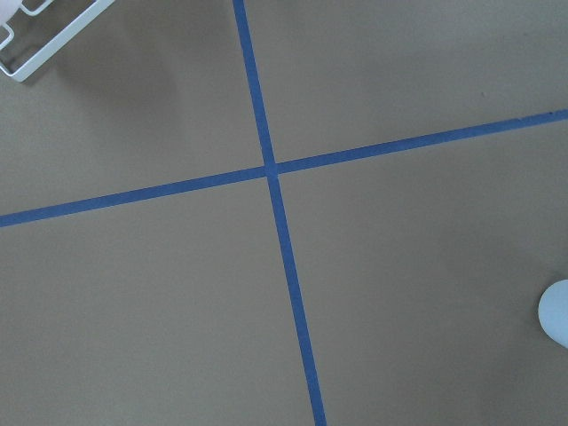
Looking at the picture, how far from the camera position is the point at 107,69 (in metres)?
0.370

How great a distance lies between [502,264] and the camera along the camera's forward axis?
372 millimetres

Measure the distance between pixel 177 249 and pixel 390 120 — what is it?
22.3cm

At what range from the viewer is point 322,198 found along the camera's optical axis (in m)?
0.370

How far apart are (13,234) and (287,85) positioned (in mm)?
275

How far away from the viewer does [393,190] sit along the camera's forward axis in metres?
0.372

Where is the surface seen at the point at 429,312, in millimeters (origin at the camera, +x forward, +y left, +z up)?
(368, -129, -87)

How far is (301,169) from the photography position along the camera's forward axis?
0.371 meters

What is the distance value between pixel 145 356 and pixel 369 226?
22.7cm

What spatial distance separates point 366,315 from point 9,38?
0.403m

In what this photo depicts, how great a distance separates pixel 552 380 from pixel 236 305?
0.291m

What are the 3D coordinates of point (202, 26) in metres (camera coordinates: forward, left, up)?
(0.374, 0.074, 0.172)

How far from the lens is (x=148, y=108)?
0.369m

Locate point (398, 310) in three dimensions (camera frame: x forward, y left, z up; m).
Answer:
(0.368, -0.101, -0.084)

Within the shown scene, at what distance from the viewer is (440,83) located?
1.240ft

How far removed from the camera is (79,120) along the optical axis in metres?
0.367

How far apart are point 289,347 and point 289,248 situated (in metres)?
0.087

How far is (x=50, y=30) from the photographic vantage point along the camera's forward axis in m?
0.368
